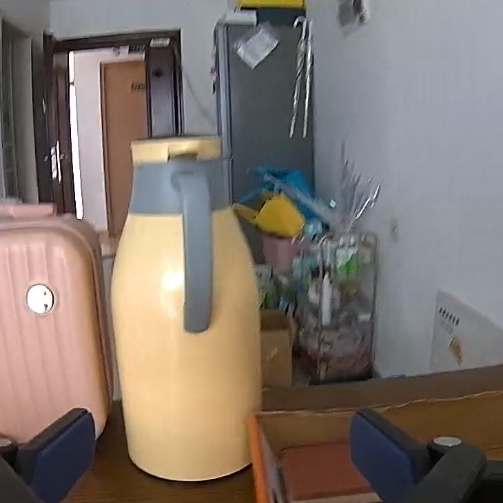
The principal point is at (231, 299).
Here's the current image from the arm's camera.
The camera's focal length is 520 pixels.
**What are the coordinates, in cm, of the yellow thermos jug in a camera-centered frame with axes x right, y down, z forward?**
(-2.9, 1.6, 39.3)

